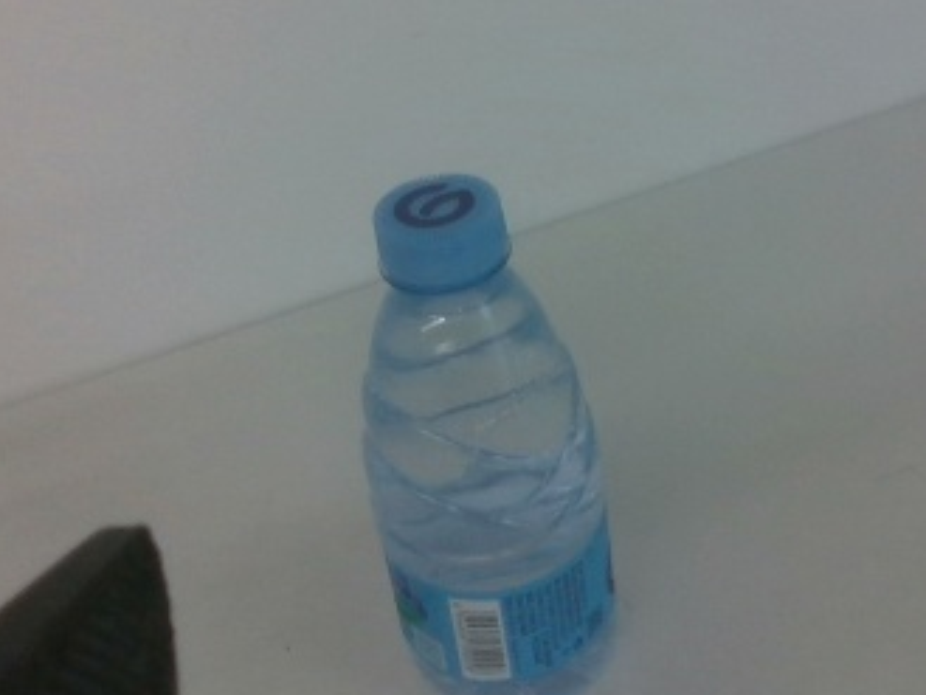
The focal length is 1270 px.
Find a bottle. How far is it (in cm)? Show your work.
Pixel: (488, 474)
Endpoints: (367, 463), (592, 425)
Apparent span = √((592 − 367)² + (463 − 425)²) = 228 px
Physical span ≈ 6.1 cm
Distance = focal length × physical span / apparent span = 1270 × 6.1 / 228 = 34.0 cm
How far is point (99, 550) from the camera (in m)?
0.108
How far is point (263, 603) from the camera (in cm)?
44.6
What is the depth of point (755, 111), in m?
0.623
